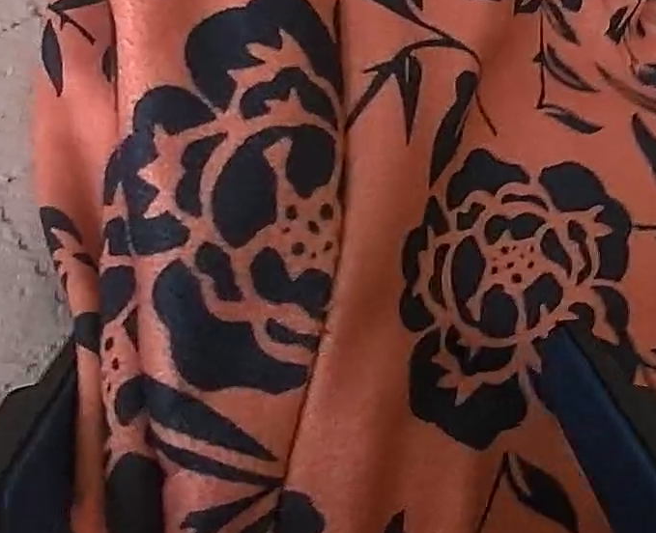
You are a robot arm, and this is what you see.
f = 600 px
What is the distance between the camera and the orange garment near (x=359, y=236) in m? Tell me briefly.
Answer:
Close to 0.107 meters.
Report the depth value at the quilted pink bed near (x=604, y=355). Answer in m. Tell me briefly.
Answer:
No quilted pink bed in view, so I can't say.
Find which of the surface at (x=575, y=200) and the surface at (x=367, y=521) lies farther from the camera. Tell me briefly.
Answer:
The surface at (x=575, y=200).
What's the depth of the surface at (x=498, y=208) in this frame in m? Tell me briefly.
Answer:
Depth: 0.135 meters.
